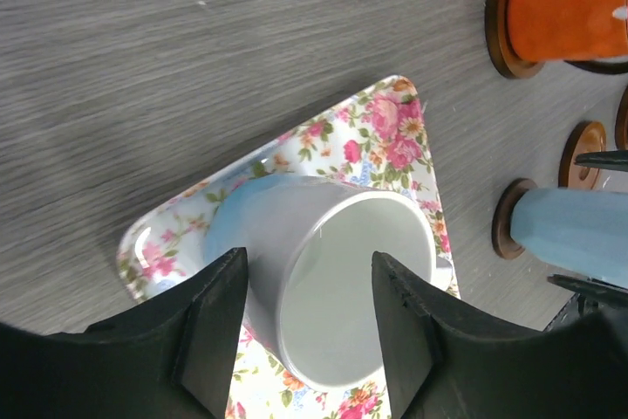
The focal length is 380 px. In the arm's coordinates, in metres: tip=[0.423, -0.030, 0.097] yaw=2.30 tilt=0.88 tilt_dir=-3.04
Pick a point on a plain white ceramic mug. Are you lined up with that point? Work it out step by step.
Plain white ceramic mug: at (310, 224)
Spot straight below the gripper: (229, 220)
Gap right in the image: about -0.007 m, ignoring height (the point only appears right of the landing spot because of the viewpoint)
Gap up in the image: about 0.016 m
Image right, in the arm's axes = (cos(yaw), sin(yaw)) = (cos(2.30), sin(2.30)) = (-0.666, 0.746)
Image up, in the arm's axes = (-sin(yaw), cos(yaw)) = (-0.746, -0.666)
Move = gap right * image right + gap up * image up = -0.007 * (-0.666, 0.746) + 0.016 * (-0.746, -0.666) = (-0.007, -0.016) m
New position = tip + move = (0.423, -0.030) + (-0.007, -0.016) = (0.416, -0.046) m
Distance to move = sqrt((-0.007)^2 + (-0.016)^2) = 0.017 m
Lined up (within 0.02 m)? 0.017 < 0.02, so yes
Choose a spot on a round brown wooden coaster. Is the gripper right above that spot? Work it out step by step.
Round brown wooden coaster: at (508, 249)
Spot straight below the gripper: (229, 220)
Gap right in the image: about 0.318 m
Gap up in the image: about -0.073 m
Image right, in the arm's axes = (cos(yaw), sin(yaw)) = (cos(2.30), sin(2.30)) = (-0.666, 0.746)
Image up, in the arm's axes = (-sin(yaw), cos(yaw)) = (-0.746, -0.666)
Move = gap right * image right + gap up * image up = 0.318 * (-0.666, 0.746) + (-0.073) * (-0.746, -0.666) = (-0.157, 0.286) m
New position = tip + move = (0.423, -0.030) + (-0.157, 0.286) = (0.266, 0.256) m
Distance to move = sqrt((-0.157)^2 + 0.286^2) = 0.326 m
Lined up (within 0.02 m)? 0.326 >= 0.02, so no
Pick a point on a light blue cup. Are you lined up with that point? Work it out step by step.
Light blue cup: at (593, 231)
Spot straight below the gripper: (229, 220)
Gap right in the image: about 0.298 m
Gap up in the image: about -0.034 m
Image right, in the arm's axes = (cos(yaw), sin(yaw)) = (cos(2.30), sin(2.30)) = (-0.666, 0.746)
Image up, in the arm's axes = (-sin(yaw), cos(yaw)) = (-0.746, -0.666)
Move = gap right * image right + gap up * image up = 0.298 * (-0.666, 0.746) + (-0.034) * (-0.746, -0.666) = (-0.173, 0.245) m
New position = tip + move = (0.423, -0.030) + (-0.173, 0.245) = (0.250, 0.215) m
Distance to move = sqrt((-0.173)^2 + 0.245^2) = 0.300 m
Lined up (within 0.02 m)? 0.300 >= 0.02, so no
